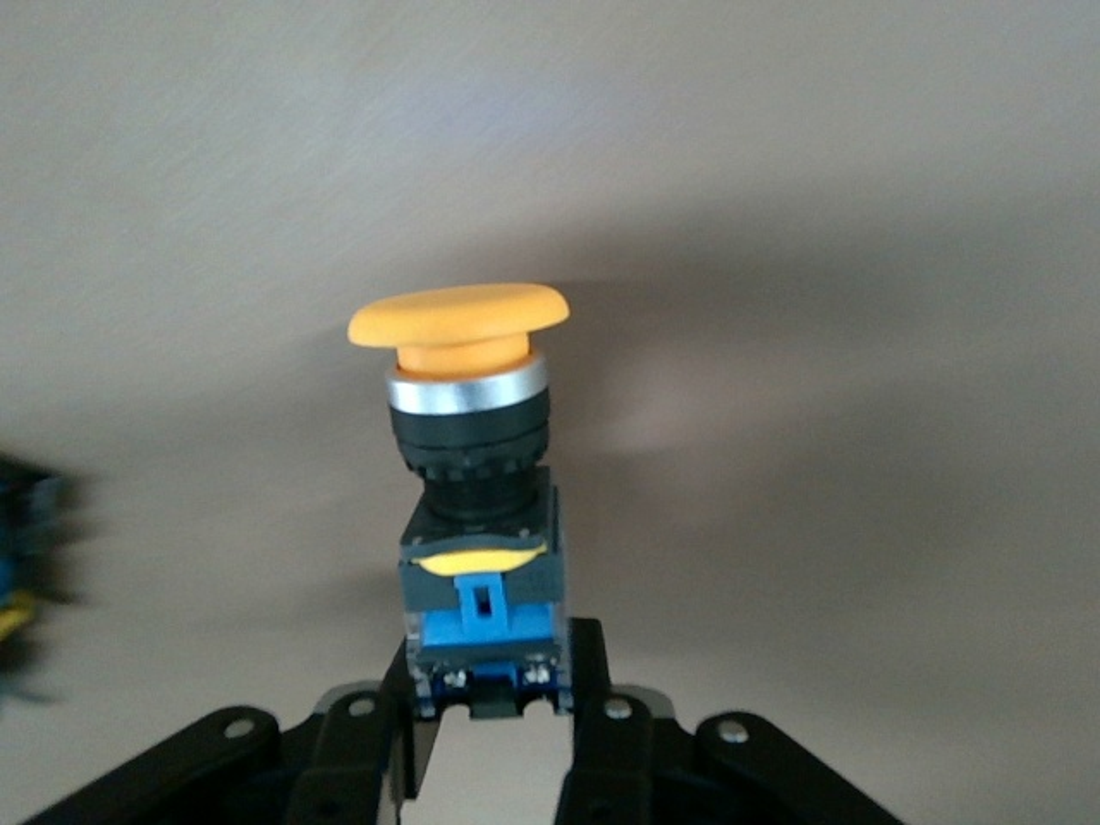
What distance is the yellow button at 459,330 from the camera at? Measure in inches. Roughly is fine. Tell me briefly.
Looks like 4 in.

